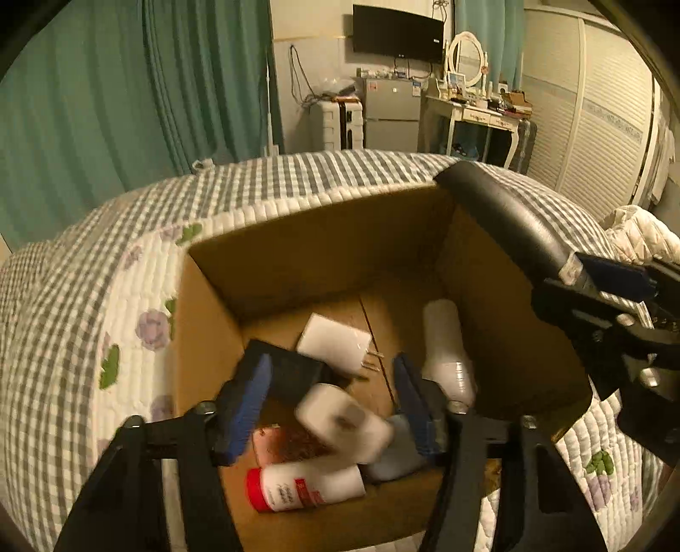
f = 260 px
Ranking the blurred white charger at x=344, y=422 and the open cardboard box at x=322, y=237 by distance from the camera, which comes out farther? Use a full sentence. Comparing the open cardboard box at x=322, y=237 and the blurred white charger at x=344, y=422, the more distant object is the open cardboard box.
Where along the depth axis is the dressing table at x=480, y=114, counting from the camera? Tell me briefly. The depth of the dressing table at x=480, y=114 is 52.9 inches.
What's the depth to the small fridge at x=391, y=114? Use a full sentence. Along the camera's viewing axis, the small fridge at x=391, y=114 is 55.7 inches out.
Looking at this photo, would you say the quilted bed at x=140, y=263 is nearer to the camera than the black block at x=293, y=372? no
What's the spatial distance between the dressing table at x=480, y=114 and the red-capped white bottle at x=306, y=488? Use a full sentence. The red-capped white bottle at x=306, y=488 lies at a distance from the dressing table at x=480, y=114 of about 85.3 inches.
